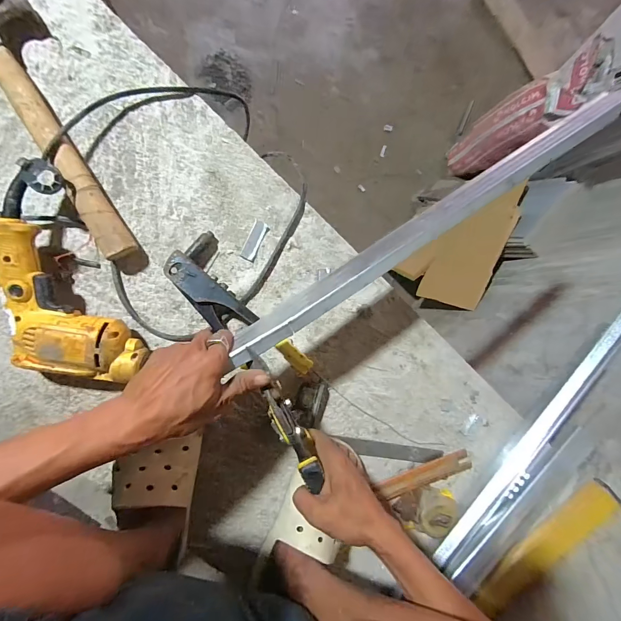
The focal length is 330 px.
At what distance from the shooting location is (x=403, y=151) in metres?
1.906

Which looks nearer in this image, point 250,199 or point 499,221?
point 250,199

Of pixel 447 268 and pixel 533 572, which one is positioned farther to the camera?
pixel 447 268

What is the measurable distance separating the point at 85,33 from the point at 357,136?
1.484m

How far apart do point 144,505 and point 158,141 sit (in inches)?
18.35

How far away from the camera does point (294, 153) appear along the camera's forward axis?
1829mm

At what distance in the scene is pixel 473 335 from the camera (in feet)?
3.869

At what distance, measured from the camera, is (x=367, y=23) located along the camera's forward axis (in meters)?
1.867

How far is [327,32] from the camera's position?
1747 millimetres

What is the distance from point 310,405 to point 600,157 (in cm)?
160.3

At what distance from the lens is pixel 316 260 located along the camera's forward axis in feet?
1.614

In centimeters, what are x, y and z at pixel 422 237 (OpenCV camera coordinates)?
(12.8, -8.1, 38.1)

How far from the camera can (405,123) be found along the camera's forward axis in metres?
1.939

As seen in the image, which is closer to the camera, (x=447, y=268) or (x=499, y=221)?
(x=499, y=221)

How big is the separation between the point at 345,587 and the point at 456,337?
1055 millimetres

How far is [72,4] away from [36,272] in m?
0.341

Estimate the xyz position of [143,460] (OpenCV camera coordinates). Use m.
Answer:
(-0.214, 0.193, 0.404)

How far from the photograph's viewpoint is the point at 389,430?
51.0cm

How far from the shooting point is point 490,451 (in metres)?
0.538

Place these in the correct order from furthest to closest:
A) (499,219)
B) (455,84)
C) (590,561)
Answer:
(455,84) > (499,219) > (590,561)

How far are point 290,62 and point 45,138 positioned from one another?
1.792m

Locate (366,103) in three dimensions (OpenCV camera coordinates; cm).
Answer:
(31.9, -119.0, 196.4)

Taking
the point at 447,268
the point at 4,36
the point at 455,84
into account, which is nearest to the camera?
the point at 4,36
